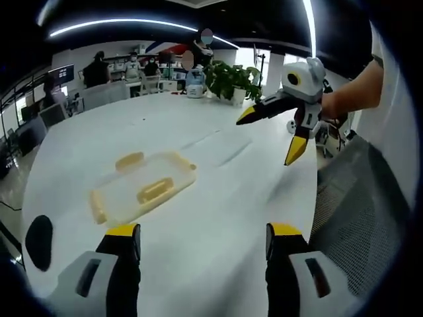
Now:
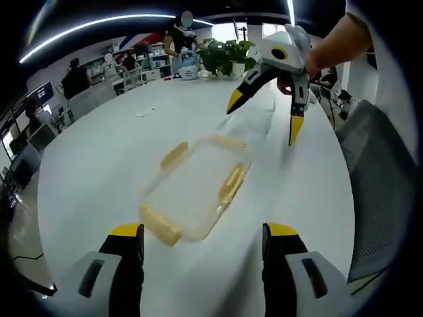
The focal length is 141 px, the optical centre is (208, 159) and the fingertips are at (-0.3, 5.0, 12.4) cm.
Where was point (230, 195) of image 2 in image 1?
[152, 202]
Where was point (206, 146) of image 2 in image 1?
[161, 160]
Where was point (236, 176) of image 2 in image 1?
[160, 188]
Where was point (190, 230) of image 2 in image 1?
[115, 218]
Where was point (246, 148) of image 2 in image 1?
[195, 170]
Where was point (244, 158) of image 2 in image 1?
[185, 177]
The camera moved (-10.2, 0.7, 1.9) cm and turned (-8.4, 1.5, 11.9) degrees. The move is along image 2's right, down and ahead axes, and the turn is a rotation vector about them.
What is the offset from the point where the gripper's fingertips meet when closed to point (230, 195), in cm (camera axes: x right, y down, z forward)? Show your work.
Same point in image 1: (152, 202)
Lens distortion: too large to triangulate
Depth ≈ 17.0 cm
Right of the camera ≈ 2.8 cm
Down from the camera ≈ 4.4 cm
From the fingertips = (right, down, depth) − fingertips = (2.8, 4.4, 17.0) − (-0.3, 5.0, 12.4) = (3.1, -0.6, 4.6) cm
If I closed now, would that point be between the fingertips? no
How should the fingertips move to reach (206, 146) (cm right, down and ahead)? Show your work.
Same point in image 1: (161, 160)
Lens distortion: small
With the camera's turn undone = (161, 160) rotated by (8.4, -1.5, -11.9) degrees = (156, 150)
Shift in x = 156 − 206 = -50 px
Pixels from centre = 156 − 208 = -52 px
Depth = (focal length × move right − pixels from centre × move ahead) ÷ shift = (141 × (-10.2) − (-52) × 1.9) ÷ (-50) = (-1438.2 − (-98.8)) ÷ (-50) = -1339.4 ÷ (-50) = 26.8 cm
Right of the camera ≈ -0.5 cm
Down from the camera ≈ -2.6 cm
From the fingertips = (right, down, depth) − fingertips = (-0.5, -2.6, 26.8) − (-0.3, 5.0, 12.4) = (-0.2, -7.6, 14.4) cm
If I closed now, would that point be between the fingertips? no
